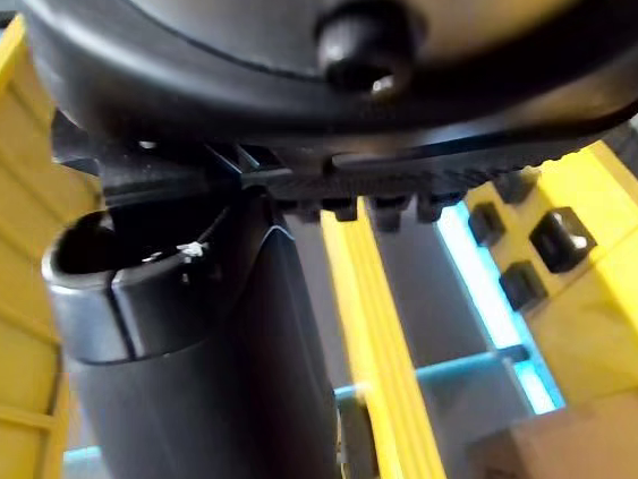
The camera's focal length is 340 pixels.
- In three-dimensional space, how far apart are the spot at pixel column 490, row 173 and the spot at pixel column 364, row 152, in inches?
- 1.2 inches
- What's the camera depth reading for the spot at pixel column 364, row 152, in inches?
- 2.3 inches
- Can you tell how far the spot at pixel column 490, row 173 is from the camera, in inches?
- 2.8 inches
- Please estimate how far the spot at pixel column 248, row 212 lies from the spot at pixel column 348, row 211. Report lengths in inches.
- 1.4 inches
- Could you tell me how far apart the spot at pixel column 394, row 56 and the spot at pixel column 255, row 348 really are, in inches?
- 2.0 inches
